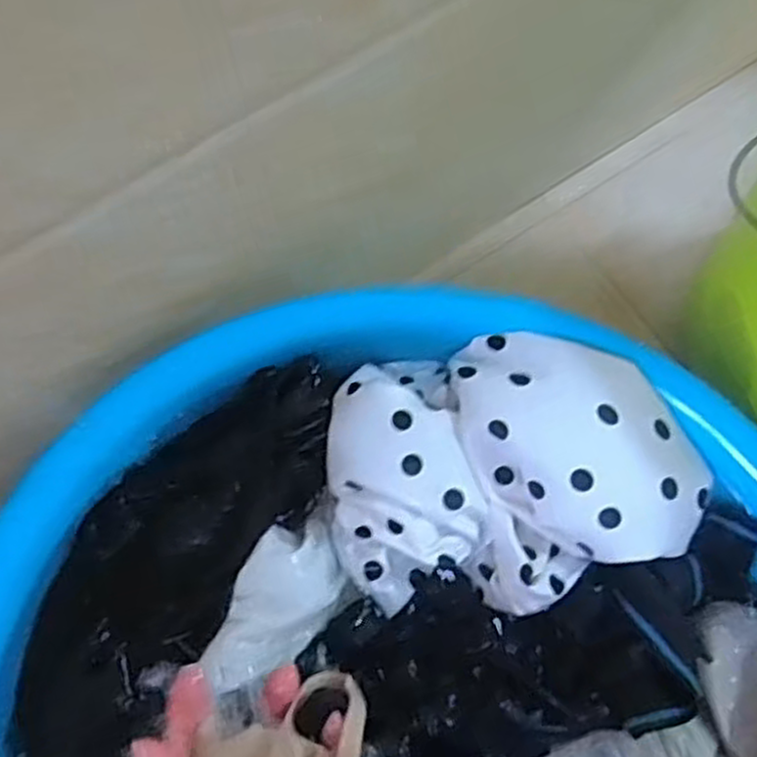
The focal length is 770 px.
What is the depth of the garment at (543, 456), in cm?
42.1
